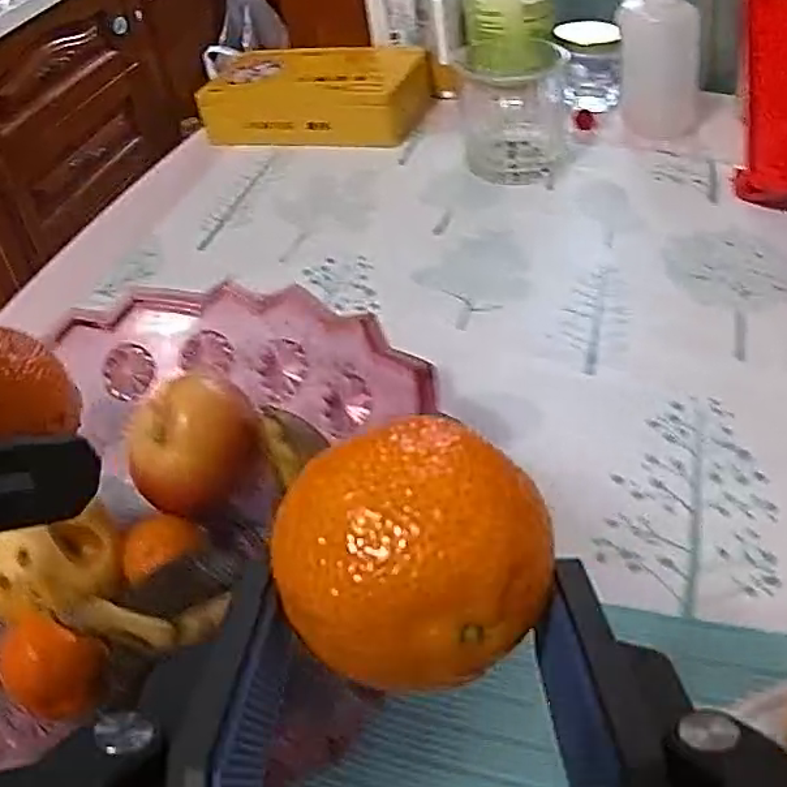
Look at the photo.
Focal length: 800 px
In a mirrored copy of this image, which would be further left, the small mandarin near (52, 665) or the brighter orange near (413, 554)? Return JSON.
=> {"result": "the brighter orange"}
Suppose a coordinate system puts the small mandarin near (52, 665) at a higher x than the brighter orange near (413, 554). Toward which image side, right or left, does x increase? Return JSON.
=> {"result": "left"}
